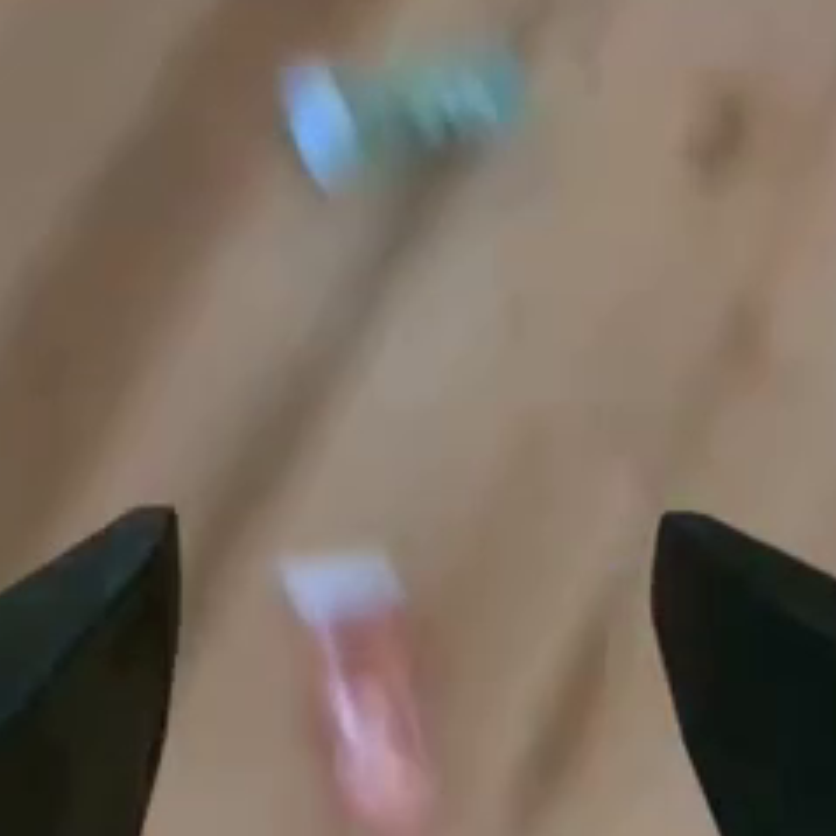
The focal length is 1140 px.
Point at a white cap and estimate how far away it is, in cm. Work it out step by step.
Pixel: (323, 131)
Edge pixels: (296, 64), (347, 183)
Size in pixels = sqrt((347 - 296)^2 + (183 - 64)^2) = 129 px
True size ≈ 3.8 cm
Depth = focal length * true size / size in pixels = 1140 * 3.8 / 129 = 33.6 cm
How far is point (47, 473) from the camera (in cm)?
28.2
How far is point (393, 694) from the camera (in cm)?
28.7
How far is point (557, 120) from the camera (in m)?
0.335
